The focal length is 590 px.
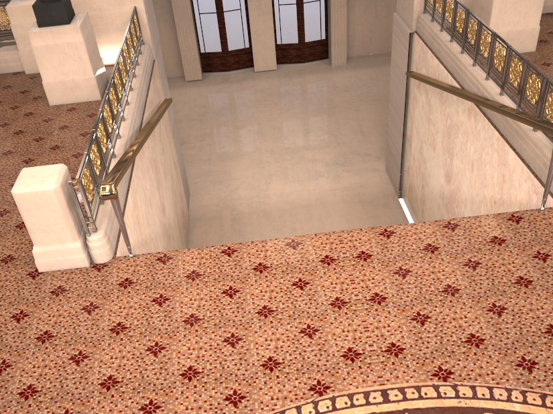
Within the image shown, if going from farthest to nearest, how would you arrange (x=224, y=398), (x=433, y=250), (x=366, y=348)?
(x=433, y=250) → (x=366, y=348) → (x=224, y=398)

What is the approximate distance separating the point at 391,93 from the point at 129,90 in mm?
5133

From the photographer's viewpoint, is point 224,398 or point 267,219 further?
point 267,219

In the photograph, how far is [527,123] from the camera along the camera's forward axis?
5386 millimetres

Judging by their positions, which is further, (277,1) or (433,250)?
(277,1)

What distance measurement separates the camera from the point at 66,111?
26.2 feet

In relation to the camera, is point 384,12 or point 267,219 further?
point 384,12

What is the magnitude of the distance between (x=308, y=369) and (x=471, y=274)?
1.61 m

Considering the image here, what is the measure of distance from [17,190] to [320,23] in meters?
13.2

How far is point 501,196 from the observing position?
6.58 m

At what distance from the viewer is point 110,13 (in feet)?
29.4

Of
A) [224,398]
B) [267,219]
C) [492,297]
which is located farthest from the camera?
[267,219]

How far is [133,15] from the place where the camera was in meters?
8.54

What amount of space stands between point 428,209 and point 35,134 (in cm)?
582

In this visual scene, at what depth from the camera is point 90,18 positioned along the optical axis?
8.95m

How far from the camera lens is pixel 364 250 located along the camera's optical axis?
5024 millimetres

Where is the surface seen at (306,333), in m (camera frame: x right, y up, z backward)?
(0.22, -0.92, -4.25)

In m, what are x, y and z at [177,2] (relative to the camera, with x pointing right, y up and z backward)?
(-2.48, 5.06, -15.49)

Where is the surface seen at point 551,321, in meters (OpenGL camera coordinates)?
(1.97, -0.82, -4.17)

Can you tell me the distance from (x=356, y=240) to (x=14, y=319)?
2.90 m

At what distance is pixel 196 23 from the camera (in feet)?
53.5

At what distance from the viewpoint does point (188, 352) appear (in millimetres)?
4183

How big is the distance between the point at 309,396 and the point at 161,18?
14269 millimetres
